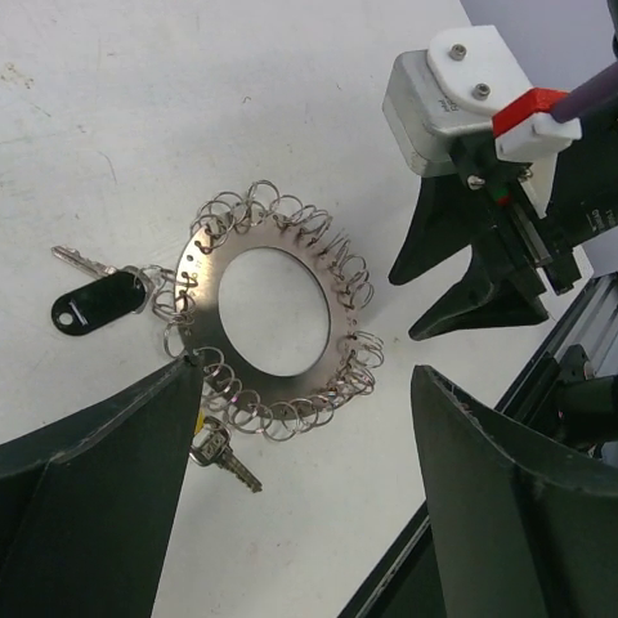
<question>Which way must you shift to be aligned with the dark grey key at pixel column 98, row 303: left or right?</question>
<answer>Left.</answer>
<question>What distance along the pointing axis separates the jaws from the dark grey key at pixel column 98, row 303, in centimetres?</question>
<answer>8.3 centimetres.</answer>
